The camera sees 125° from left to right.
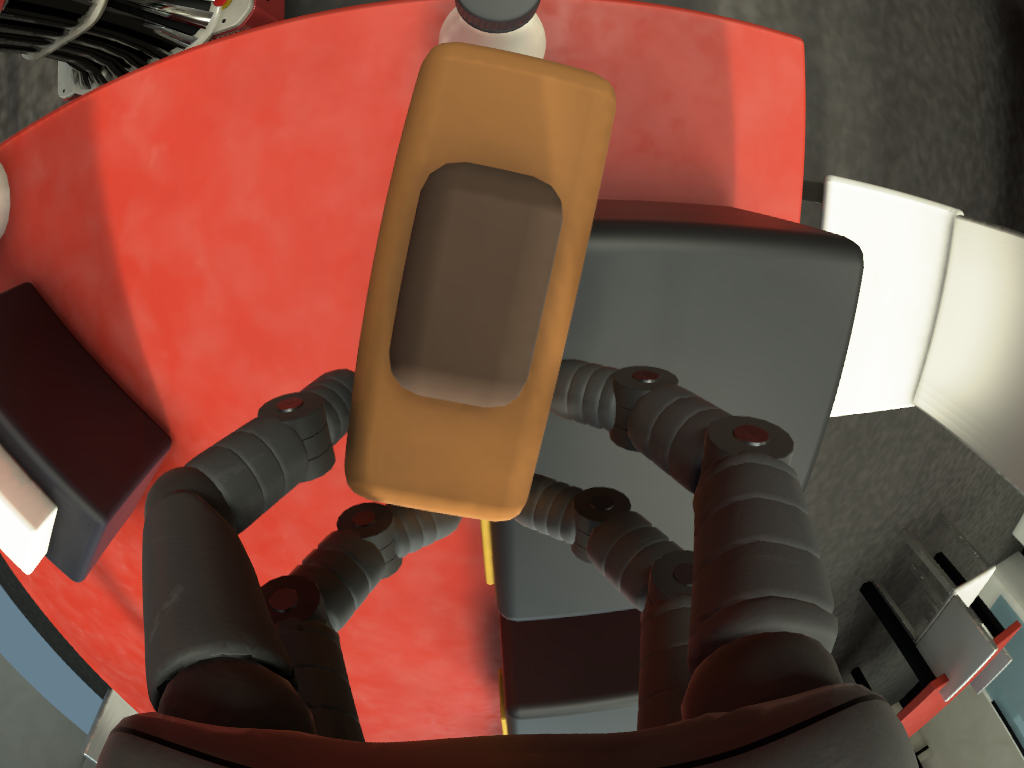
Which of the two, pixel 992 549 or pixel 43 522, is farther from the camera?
pixel 992 549

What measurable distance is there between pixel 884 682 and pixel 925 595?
5.789 feet

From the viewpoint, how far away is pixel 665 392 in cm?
9.9

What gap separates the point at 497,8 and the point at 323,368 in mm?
262

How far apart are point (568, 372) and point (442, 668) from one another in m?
0.526

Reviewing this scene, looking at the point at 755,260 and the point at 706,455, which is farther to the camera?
the point at 755,260

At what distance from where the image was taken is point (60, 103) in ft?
2.274

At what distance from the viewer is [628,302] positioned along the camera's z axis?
168 millimetres

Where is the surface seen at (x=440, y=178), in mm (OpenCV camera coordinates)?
(-14, -39, 83)

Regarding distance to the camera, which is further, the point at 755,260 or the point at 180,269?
the point at 180,269

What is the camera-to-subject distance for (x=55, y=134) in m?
0.211

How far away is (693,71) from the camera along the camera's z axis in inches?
9.64

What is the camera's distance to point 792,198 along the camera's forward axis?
11.20 inches

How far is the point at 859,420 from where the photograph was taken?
4.287 feet

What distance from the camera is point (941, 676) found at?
3.705 ft

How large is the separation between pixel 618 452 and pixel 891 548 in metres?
2.485

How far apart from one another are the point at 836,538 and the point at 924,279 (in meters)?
1.414

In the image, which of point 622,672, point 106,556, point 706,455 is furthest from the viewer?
point 106,556

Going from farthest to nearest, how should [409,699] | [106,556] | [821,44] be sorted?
[821,44] > [409,699] > [106,556]

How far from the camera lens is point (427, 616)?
44.7 centimetres

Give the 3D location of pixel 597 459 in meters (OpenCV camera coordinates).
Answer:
(0.037, 0.032, 0.198)

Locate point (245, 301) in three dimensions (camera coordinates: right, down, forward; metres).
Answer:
(-0.189, -0.059, 0.293)

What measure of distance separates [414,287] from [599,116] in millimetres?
60
